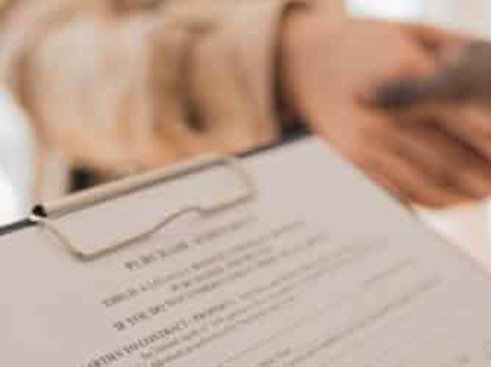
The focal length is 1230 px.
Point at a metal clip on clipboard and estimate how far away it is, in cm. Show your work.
Position in the image: (138, 184)
Opposite edges: (33, 222), (247, 175)
Size in the image = √((247 - 33)² + (222 - 175)²) = 219 px
True size ≈ 11.0 cm
Depth = focal length × true size / size in the image = 1230 × 11.0 / 219 = 61.8 cm
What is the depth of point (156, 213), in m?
0.620
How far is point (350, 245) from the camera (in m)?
0.640
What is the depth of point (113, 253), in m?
0.594
